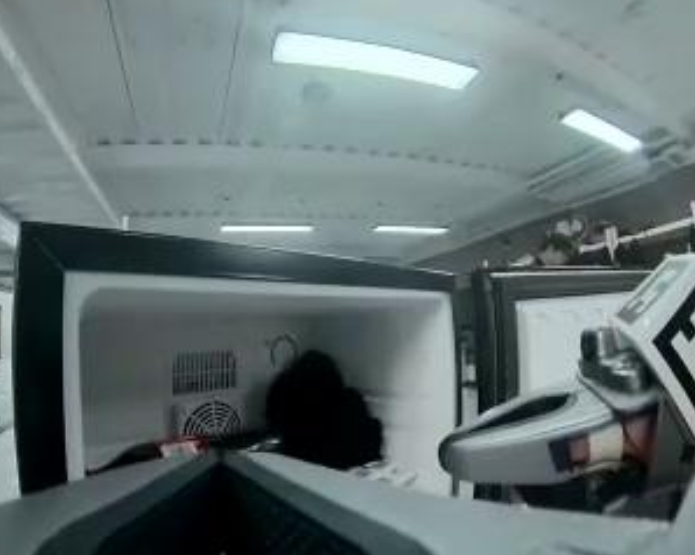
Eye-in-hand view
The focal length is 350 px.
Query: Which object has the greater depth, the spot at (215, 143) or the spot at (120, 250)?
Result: The spot at (215, 143)
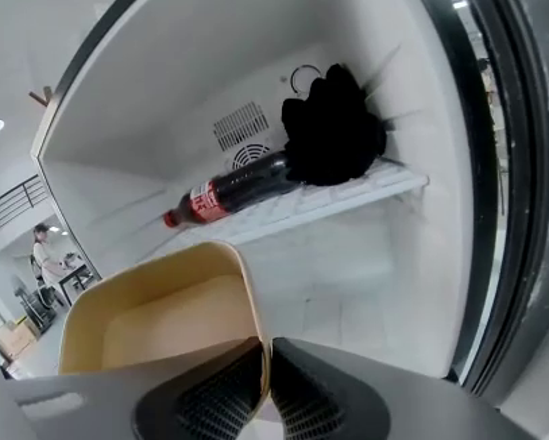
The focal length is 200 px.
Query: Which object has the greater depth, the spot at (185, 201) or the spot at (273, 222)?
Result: The spot at (185, 201)
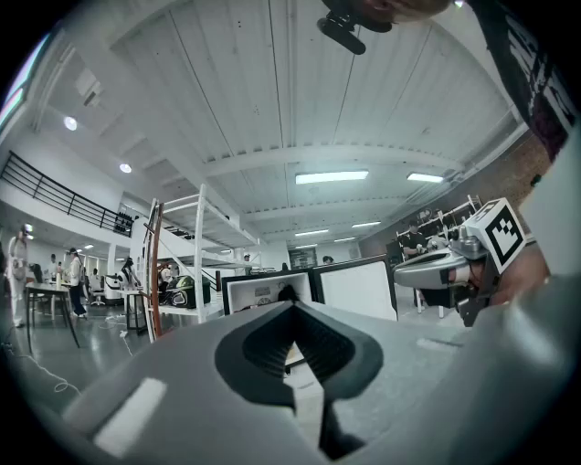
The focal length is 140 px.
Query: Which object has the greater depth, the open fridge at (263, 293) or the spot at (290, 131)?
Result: The spot at (290, 131)
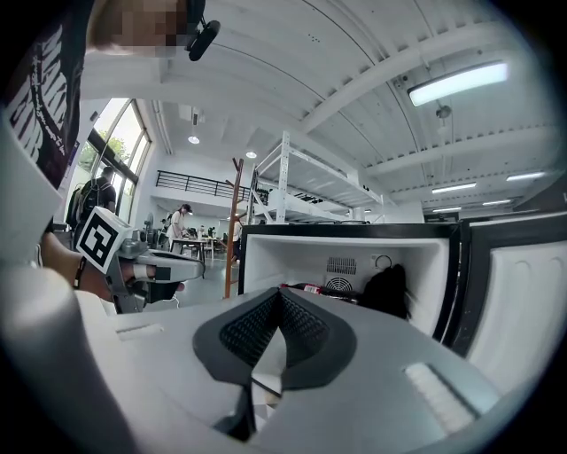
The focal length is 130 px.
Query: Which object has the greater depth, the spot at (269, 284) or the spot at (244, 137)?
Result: The spot at (244, 137)
